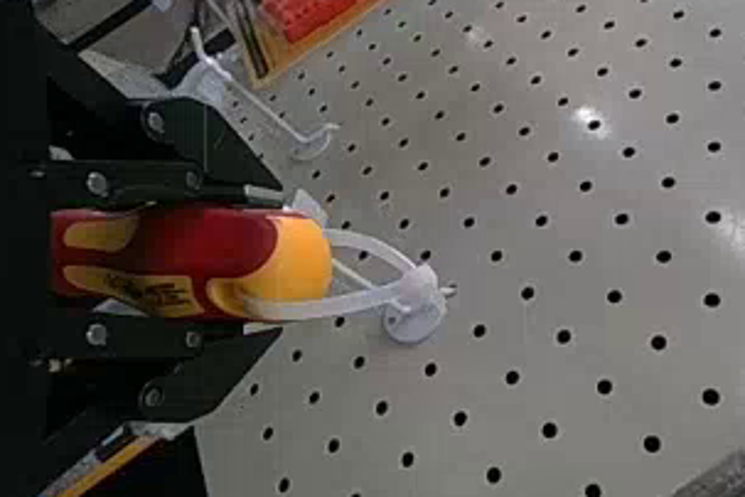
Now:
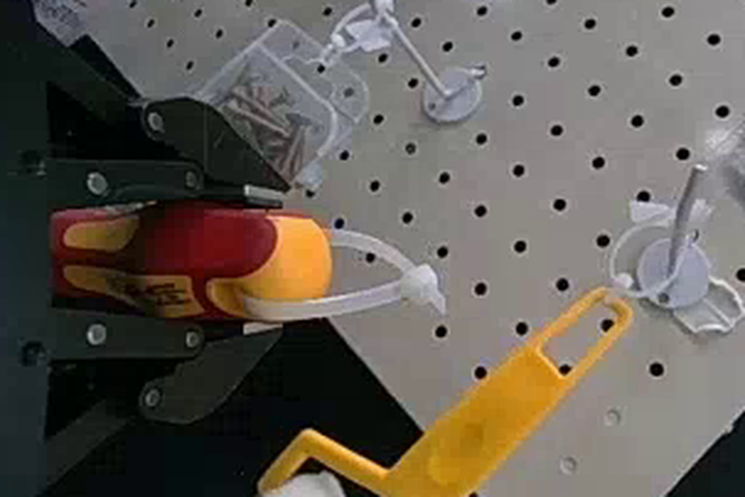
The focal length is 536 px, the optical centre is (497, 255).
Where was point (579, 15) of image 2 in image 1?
[563, 246]
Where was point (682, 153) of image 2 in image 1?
[652, 442]
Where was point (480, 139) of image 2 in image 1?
[430, 368]
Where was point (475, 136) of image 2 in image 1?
[424, 366]
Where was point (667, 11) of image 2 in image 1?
[663, 256]
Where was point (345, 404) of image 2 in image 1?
out of view
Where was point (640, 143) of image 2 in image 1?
[601, 419]
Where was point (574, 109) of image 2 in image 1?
[535, 356]
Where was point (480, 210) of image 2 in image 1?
[409, 457]
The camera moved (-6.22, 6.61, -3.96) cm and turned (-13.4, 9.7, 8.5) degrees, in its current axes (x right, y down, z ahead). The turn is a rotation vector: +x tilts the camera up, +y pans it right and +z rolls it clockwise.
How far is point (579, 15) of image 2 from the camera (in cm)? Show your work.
Match in image 1: (563, 246)
Lens distortion: small
With the camera's turn undone = (563, 246) rotated by (13.4, -9.7, -8.5) degrees = (461, 115)
Shift in x = 461 − 579 = -118 px
Pixels from centre = 461 − 497 = -36 px
Depth = (focal length × move right − pixels from centre × move ahead) / shift = (536 × (-6.22) − (-36) × (-3.96)) / (-118) = (-3333.92 − 142.56) / (-118) = -3476.48 / (-118) = 29.5 cm
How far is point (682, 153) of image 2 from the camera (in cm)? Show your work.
Match in image 1: (652, 442)
Lens distortion: small
With the camera's turn undone = (652, 442) rotated by (13.4, -9.7, -8.5) degrees = (567, 290)
Shift in y = 290 − 153 = 137 px
Pixels from centre = 290 − 255 = 35 px
Depth = (focal length × move down − pixels from centre × move ahead) / shift = (536 × 6.61 − 35 × (-3.96)) / 137 = (3542.96 − (-138.6)) / 137 = 3681.56 / 137 = 26.9 cm
